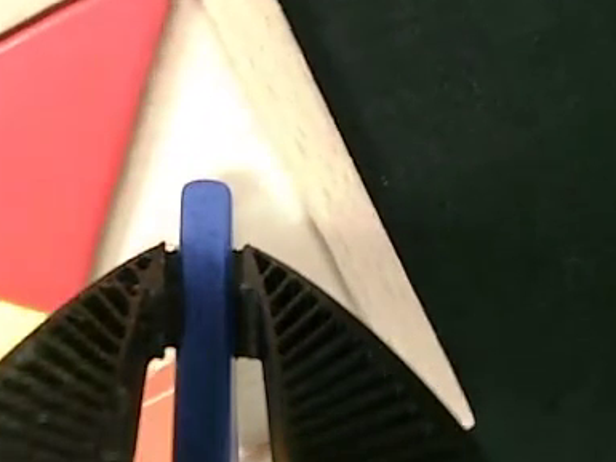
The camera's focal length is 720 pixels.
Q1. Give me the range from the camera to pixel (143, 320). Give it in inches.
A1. 4.3

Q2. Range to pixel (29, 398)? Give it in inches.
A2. 3.6

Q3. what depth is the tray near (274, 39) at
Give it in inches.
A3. 4.8

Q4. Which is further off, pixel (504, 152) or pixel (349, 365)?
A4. pixel (504, 152)

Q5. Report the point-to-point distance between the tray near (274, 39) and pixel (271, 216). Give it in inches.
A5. 1.4

